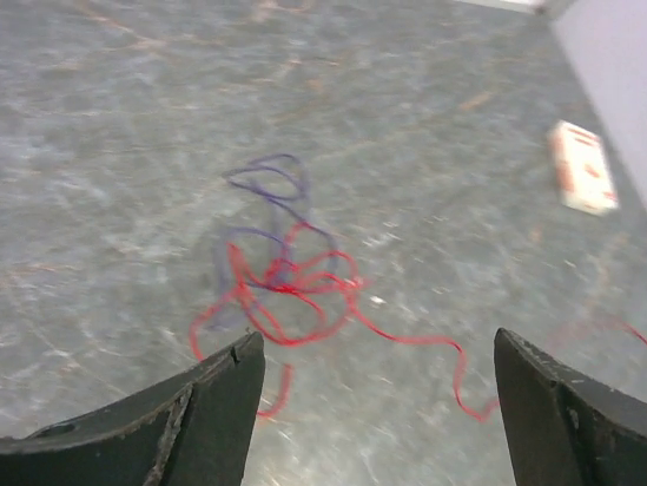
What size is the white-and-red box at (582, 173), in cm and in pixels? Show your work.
Physical size ≈ 12.0 cm
Endpoints: (568, 122), (593, 213)
Size in the image = sqrt((593 - 568)^2 + (213 - 122)^2) = 94 px
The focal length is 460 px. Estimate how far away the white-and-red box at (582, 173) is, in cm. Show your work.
Depth = focal length * physical size / size in the image = 460 * 12.0 / 94 = 58.7 cm
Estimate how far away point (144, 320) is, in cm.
29.3
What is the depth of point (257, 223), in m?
0.355
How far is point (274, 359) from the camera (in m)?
0.326
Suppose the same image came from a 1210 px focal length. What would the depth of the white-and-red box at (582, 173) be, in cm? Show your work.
Depth = focal length * physical size / size in the image = 1210 * 12.0 / 94 = 154.5 cm
